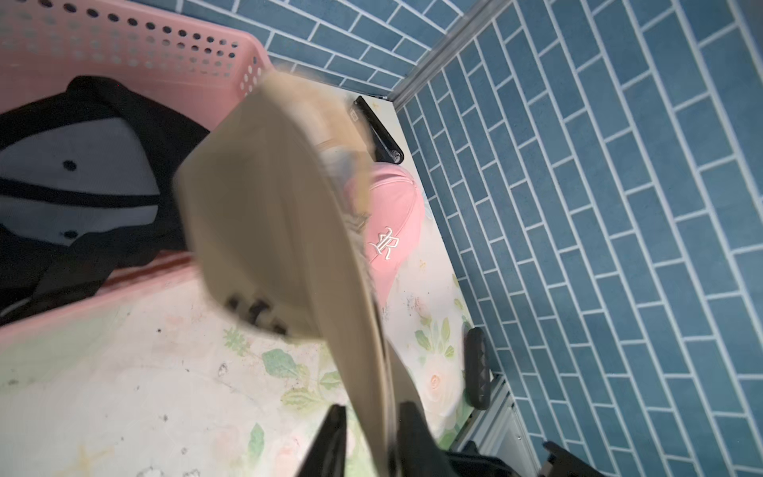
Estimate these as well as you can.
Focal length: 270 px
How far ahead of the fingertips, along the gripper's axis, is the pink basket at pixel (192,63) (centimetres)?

33.6 cm

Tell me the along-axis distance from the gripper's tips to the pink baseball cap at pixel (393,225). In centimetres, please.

32.4 cm

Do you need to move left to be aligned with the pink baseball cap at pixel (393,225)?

no

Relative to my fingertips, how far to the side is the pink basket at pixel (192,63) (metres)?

left: 0.225 m

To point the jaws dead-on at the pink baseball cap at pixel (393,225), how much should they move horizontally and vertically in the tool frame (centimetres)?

right: 3.2 cm, down: 6.0 cm

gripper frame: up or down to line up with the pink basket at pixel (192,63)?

up

